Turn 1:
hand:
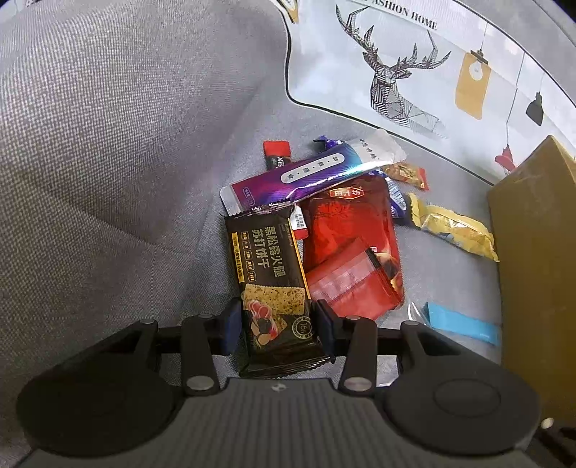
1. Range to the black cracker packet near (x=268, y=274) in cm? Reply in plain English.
The black cracker packet near (x=268, y=274) lies at roughly 13 cm from the camera.
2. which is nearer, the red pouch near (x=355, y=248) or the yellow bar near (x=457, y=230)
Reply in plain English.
From the camera's viewpoint, the closer of the red pouch near (x=355, y=248) and the yellow bar near (x=457, y=230) is the red pouch.
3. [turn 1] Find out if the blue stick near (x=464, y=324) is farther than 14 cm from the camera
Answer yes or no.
Yes
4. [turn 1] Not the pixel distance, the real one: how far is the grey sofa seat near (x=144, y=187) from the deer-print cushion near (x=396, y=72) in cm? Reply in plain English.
From the grey sofa seat near (x=144, y=187) to the deer-print cushion near (x=396, y=72) it is 38 cm.
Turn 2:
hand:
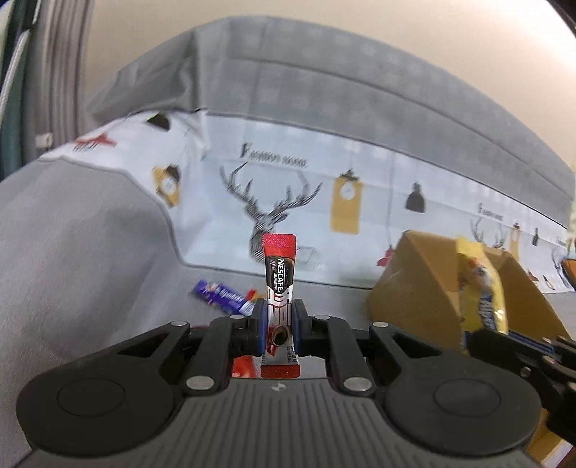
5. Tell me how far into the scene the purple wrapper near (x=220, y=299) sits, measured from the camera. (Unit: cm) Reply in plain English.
Measured from the camera, the purple wrapper near (x=220, y=299) is 32 cm away.
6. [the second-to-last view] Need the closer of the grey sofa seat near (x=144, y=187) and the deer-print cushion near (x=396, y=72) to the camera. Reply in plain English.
Between the grey sofa seat near (x=144, y=187) and the deer-print cushion near (x=396, y=72), the lens is nearest to the grey sofa seat.
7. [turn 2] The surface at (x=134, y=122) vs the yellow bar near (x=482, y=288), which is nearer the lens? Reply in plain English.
Of the two, the surface at (x=134, y=122) and the yellow bar near (x=482, y=288), the one nearest the camera is the yellow bar near (x=482, y=288).
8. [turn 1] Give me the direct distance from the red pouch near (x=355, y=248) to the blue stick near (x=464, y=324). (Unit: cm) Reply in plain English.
The real-world distance between the red pouch near (x=355, y=248) and the blue stick near (x=464, y=324) is approximately 14 cm.
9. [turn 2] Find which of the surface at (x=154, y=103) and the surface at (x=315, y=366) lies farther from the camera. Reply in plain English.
Out of the surface at (x=154, y=103) and the surface at (x=315, y=366), the one further from the camera is the surface at (x=154, y=103).
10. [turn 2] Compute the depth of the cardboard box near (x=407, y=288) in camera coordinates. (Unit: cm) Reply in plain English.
The cardboard box near (x=407, y=288) lies at roughly 30 cm from the camera.
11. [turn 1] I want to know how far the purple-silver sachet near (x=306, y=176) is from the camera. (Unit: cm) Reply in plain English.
The purple-silver sachet near (x=306, y=176) has a depth from the camera of 19 cm.
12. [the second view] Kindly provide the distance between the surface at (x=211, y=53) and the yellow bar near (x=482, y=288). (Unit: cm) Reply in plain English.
Straight-line distance, the surface at (x=211, y=53) to the yellow bar near (x=482, y=288): 56 cm.
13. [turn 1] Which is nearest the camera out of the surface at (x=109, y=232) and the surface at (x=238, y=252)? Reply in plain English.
Between the surface at (x=238, y=252) and the surface at (x=109, y=232), the nearer to the camera turns out to be the surface at (x=109, y=232).
